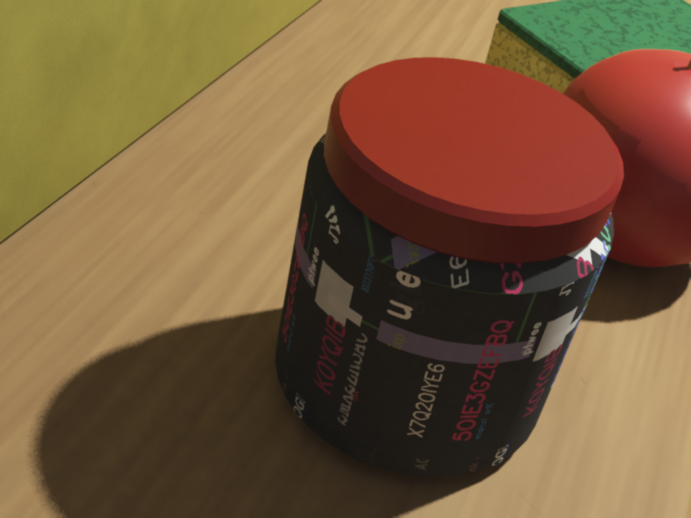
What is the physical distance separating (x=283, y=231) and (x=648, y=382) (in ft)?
0.454

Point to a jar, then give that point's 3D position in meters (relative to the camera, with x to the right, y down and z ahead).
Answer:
(442, 262), at (0.023, 0.001, 0.246)

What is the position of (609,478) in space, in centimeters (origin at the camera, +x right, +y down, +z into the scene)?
(7.9, 6.6, 30.8)

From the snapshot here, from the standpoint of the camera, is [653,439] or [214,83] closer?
[653,439]

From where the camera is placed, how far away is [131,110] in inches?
15.24

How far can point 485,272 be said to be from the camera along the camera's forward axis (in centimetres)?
24.7

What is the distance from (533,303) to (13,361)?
0.155 meters

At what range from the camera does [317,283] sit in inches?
10.66

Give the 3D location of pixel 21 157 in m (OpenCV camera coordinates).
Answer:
(-0.105, -0.033, 0.332)

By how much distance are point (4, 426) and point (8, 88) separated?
102mm

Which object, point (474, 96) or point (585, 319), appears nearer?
point (474, 96)

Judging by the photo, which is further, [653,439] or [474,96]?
[653,439]

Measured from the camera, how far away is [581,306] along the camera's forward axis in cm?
27.1

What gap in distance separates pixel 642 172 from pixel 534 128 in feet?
0.299

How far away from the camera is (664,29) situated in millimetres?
483

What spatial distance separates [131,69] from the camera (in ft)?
1.230

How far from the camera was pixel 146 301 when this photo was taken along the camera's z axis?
1.097 feet

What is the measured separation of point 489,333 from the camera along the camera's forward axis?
0.255 m
